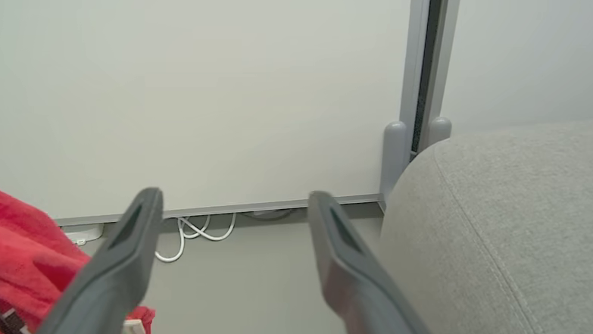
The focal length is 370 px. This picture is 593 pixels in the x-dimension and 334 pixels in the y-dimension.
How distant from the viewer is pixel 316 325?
635 mm

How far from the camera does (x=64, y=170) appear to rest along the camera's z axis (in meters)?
0.715

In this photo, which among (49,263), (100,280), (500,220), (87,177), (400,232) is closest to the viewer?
(100,280)

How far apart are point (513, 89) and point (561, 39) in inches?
4.00

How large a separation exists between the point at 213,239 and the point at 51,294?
0.670 m

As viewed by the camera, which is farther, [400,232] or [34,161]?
[34,161]

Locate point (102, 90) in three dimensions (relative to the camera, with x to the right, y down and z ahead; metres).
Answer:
(-0.357, -0.143, 0.640)

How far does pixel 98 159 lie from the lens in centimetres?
71.0

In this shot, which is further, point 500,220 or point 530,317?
point 500,220

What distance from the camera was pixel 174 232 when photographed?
847 millimetres

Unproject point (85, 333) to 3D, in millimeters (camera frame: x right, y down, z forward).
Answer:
(-37, 30, 59)

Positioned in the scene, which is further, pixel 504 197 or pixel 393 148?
pixel 393 148

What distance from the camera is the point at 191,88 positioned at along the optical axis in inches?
25.88

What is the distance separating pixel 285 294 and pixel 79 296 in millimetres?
664

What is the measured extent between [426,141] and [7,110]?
2.681ft

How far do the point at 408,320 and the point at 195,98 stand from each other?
65.2 centimetres

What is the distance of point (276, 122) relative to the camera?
708 mm

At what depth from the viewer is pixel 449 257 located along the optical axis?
0.337 meters

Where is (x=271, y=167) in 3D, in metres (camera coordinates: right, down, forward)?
(-0.054, 0.000, 0.759)

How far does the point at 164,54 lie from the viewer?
621 millimetres

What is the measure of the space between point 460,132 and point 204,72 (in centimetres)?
49.8

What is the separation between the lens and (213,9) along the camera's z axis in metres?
0.595

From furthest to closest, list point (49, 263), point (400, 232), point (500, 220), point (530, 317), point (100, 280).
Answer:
point (400, 232), point (500, 220), point (530, 317), point (49, 263), point (100, 280)
